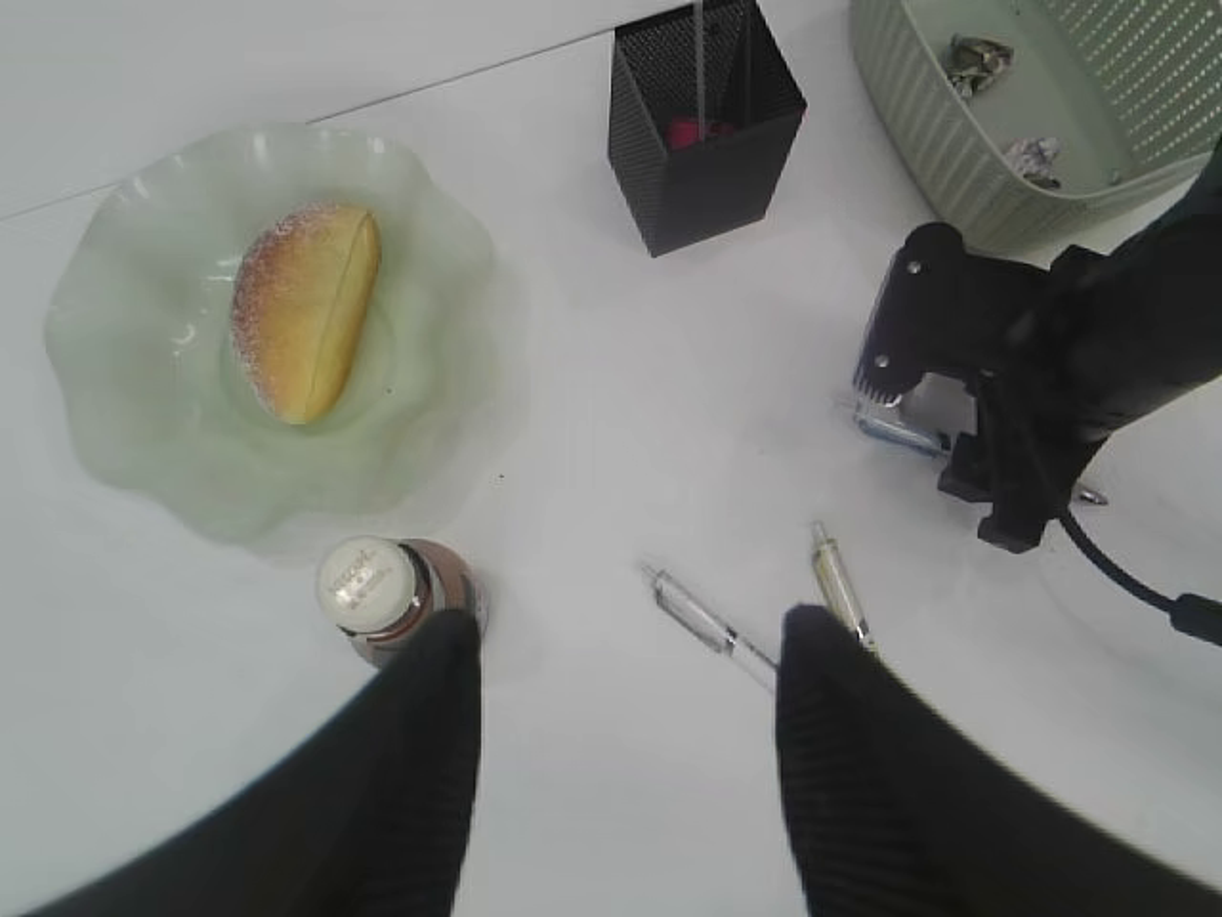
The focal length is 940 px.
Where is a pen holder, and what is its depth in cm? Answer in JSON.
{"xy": [694, 190], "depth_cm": 47.3}
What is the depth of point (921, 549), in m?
0.49
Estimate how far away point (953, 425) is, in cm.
51.4
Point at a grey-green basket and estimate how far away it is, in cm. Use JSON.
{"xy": [1117, 77], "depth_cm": 55.4}
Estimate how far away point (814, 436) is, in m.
0.51
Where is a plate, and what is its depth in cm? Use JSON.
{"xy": [167, 421], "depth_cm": 47.9}
